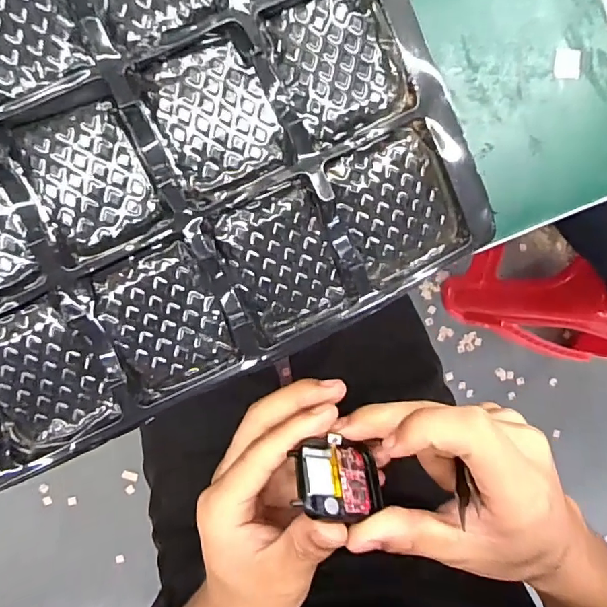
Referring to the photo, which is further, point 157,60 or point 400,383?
point 400,383

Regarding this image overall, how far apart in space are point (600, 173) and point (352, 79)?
8.15 inches

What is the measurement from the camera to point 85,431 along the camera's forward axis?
0.20 metres

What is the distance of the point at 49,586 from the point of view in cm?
100.6

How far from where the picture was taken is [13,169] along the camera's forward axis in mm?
177

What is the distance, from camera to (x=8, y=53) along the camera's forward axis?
0.566 ft

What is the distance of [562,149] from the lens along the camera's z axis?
312 millimetres

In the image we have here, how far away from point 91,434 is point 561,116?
0.31 metres

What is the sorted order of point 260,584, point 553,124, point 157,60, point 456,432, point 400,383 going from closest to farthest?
1. point 157,60
2. point 456,432
3. point 260,584
4. point 553,124
5. point 400,383

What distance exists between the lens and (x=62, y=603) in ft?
3.31

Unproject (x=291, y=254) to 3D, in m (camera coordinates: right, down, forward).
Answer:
(-0.005, -0.019, 0.199)

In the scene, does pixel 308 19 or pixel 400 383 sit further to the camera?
pixel 400 383

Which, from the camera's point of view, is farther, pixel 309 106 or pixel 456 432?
pixel 456 432

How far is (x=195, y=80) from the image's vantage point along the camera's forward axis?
0.18m

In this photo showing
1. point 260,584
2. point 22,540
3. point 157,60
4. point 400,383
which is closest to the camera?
point 157,60

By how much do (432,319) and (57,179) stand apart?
3.143ft

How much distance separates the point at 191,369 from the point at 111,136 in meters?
0.09

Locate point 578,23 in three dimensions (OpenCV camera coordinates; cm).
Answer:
(16.4, -16.7, 30.5)

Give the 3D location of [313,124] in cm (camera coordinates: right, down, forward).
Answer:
(0.4, -6.7, 19.2)

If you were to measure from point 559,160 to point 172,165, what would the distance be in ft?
0.80

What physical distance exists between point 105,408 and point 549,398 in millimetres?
1138

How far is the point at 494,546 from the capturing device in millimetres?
235

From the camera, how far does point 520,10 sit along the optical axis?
30.0cm
